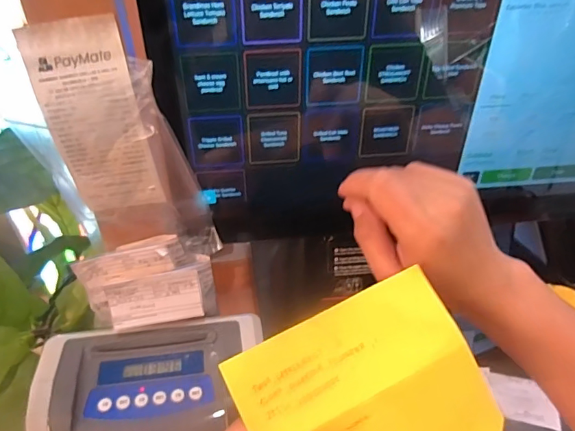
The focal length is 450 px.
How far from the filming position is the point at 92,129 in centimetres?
28.3

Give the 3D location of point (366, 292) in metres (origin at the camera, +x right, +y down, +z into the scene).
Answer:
(0.045, 0.045, 0.259)

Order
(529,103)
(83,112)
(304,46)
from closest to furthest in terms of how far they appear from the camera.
(83,112), (304,46), (529,103)

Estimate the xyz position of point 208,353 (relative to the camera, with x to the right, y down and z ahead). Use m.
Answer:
(-0.065, 0.114, 0.362)

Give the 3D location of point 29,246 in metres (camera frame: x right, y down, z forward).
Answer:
(-0.460, 0.056, 0.789)

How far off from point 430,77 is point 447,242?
13.6 centimetres

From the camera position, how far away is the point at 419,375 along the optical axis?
0.239 m

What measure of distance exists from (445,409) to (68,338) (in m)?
0.298

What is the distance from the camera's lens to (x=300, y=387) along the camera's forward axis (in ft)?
0.804

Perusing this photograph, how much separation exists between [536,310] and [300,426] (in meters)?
0.161

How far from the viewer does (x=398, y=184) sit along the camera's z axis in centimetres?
26.3

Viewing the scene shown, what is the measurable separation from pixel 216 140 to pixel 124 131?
0.237 feet

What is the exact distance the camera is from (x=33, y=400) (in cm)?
32.5

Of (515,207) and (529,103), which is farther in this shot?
(515,207)

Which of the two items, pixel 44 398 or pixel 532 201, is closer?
pixel 44 398

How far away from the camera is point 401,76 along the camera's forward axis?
33.0 centimetres

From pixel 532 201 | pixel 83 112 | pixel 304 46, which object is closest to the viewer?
pixel 83 112

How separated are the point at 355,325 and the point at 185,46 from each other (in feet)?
0.678

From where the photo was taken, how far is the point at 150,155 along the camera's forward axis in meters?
0.300

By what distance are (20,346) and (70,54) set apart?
0.888 feet

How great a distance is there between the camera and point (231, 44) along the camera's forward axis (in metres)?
0.306

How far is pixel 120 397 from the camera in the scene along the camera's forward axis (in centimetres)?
33.4

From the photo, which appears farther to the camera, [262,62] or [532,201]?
[532,201]
